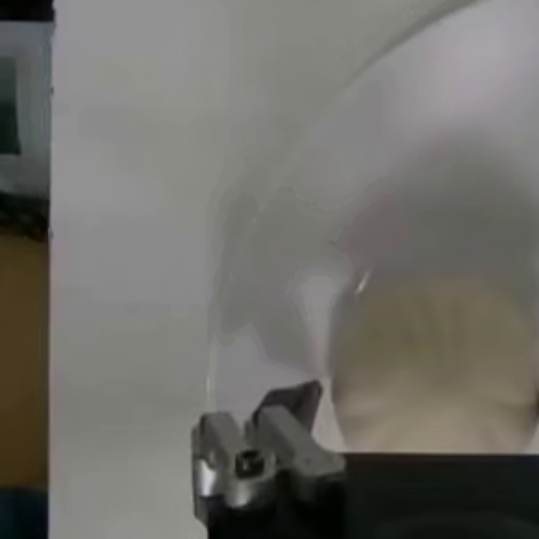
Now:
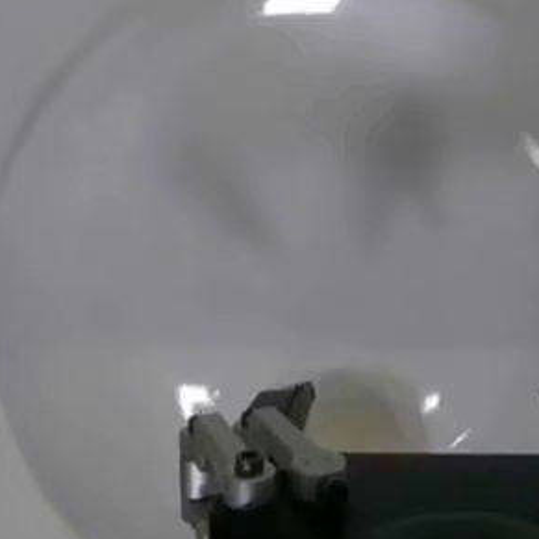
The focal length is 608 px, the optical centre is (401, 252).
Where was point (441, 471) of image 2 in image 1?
on the gripper
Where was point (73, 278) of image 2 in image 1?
[300, 372]
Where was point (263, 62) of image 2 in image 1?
[526, 106]
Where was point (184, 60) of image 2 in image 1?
[432, 108]
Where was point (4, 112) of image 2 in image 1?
[225, 173]
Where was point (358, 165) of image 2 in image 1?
out of view
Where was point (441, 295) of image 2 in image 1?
out of view
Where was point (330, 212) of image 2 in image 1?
out of view
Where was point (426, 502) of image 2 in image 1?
on the gripper
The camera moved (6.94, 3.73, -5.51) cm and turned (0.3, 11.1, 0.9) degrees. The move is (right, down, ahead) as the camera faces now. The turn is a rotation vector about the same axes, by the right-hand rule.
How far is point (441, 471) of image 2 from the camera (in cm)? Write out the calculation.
In image 1: it moves with the camera, so can't triangulate
Depth by eye ≈ 16.0 cm
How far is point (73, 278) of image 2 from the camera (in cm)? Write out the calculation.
In image 1: (300, 372)
Lens distortion: small
Without the rotation = (300, 372) rotated by (-0.3, -11.1, -0.9) degrees = (175, 384)
Shift in y = 384 − 278 = 106 px
Pixels from centre = 384 − 252 = 132 px
Depth = (focal length × move down − pixels from centre × move ahead) ÷ shift = (608 × 3.73 − 132 × (-5.51)) ÷ 106 = (2267.84 − (-727.32)) ÷ 106 = 2995.16 ÷ 106 = 28.3 cm
